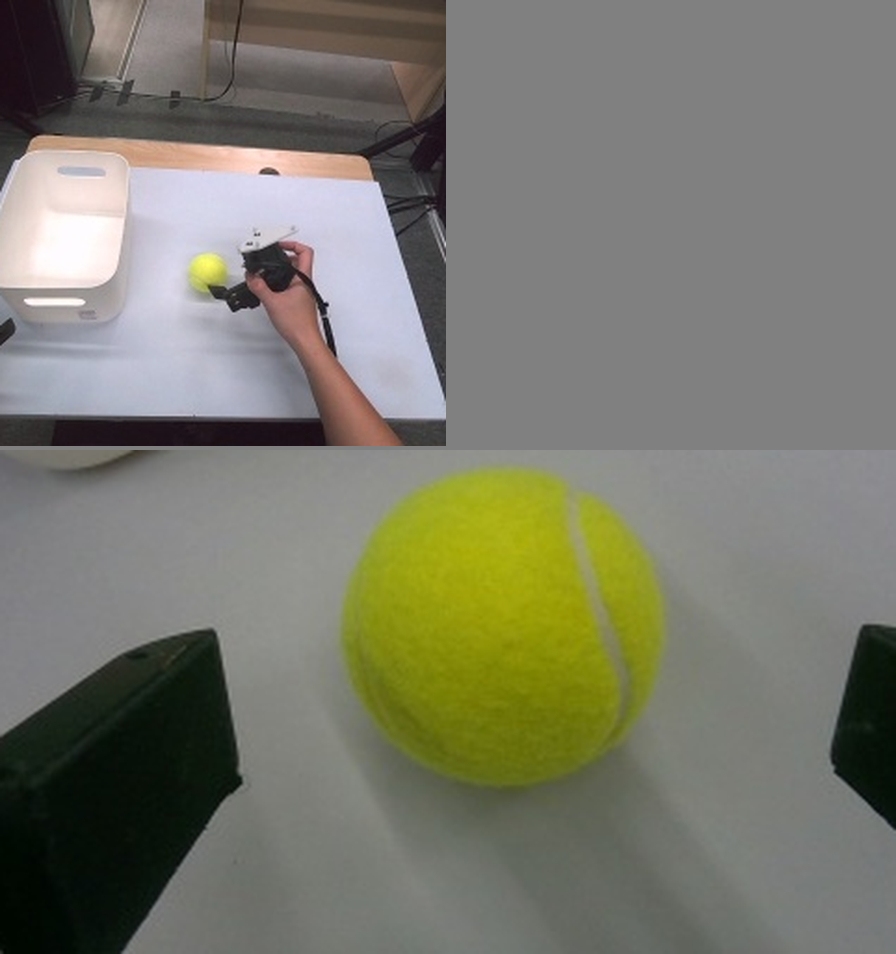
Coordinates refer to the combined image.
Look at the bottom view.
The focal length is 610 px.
Need depth of the tennis ball at (505, 623) from the camera.
A. 1.0 inches B. 4.0 inches C. 2.0 inches D. 0.5 inches
B
The tennis ball at (505, 623) less wide than 5.8 inches?
A. Yes B. No
A
